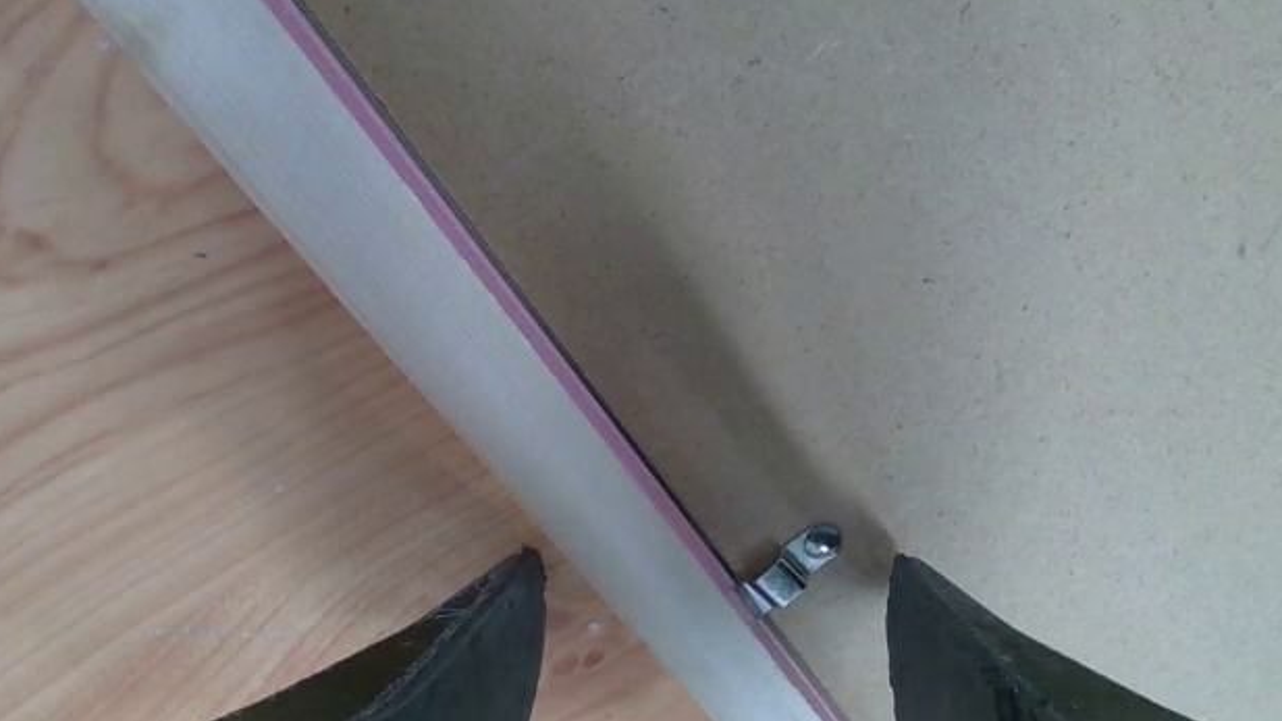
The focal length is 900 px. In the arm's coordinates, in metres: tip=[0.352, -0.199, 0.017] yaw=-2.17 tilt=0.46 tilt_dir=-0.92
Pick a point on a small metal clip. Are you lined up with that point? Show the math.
Small metal clip: at (773, 589)
Where the gripper would land: (712, 572)
Gap right in the image ≈ 0.010 m
Gap up in the image ≈ -0.002 m
Image right, in the arm's axes = (cos(yaw), sin(yaw)) = (cos(-2.17), sin(-2.17)) = (-0.564, -0.826)
Image up, in the arm's axes = (-sin(yaw), cos(yaw)) = (0.826, -0.564)
Move = gap right × image right + gap up × image up = 0.010 × (-0.564, -0.826) + (-0.002) × (0.826, -0.564) = (-0.007, -0.007) m
Goal = tip + move = (0.352, -0.199) + (-0.007, -0.007) = (0.345, -0.206) m
Length of the move = √((-0.007)² + (-0.007)²) = 0.010 m
Lined up (within 0.02 m)? 0.010 < 0.02, so yes
